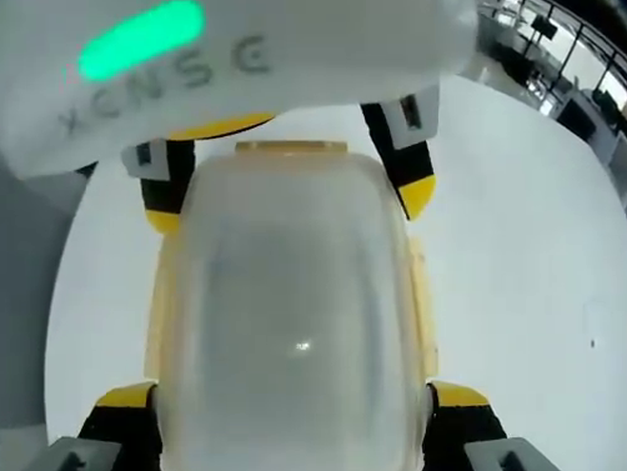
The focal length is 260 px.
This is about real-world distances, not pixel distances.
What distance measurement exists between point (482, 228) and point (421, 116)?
7.11 inches

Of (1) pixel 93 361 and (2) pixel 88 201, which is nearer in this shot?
(1) pixel 93 361

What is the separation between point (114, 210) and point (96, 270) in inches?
2.42

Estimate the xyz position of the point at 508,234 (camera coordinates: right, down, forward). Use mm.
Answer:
(203, -7, 220)

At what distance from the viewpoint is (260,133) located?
250mm

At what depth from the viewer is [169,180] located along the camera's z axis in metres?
0.11

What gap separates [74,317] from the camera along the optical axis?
0.15 metres

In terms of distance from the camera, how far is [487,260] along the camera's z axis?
20.2 cm

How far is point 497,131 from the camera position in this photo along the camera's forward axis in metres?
0.32

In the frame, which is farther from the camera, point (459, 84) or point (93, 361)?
point (459, 84)

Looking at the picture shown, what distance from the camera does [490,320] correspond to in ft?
0.58

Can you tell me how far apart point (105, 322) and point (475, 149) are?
1.400 ft

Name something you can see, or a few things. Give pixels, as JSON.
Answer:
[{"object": "green light", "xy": [143, 35]}, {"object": "container", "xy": [286, 327]}]

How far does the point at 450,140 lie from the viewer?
0.28 metres

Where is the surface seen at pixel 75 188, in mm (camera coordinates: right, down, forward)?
(-266, -64, 207)

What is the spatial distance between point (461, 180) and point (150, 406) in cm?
30.4

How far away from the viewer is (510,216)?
232 millimetres

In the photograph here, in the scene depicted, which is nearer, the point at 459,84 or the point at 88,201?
the point at 88,201
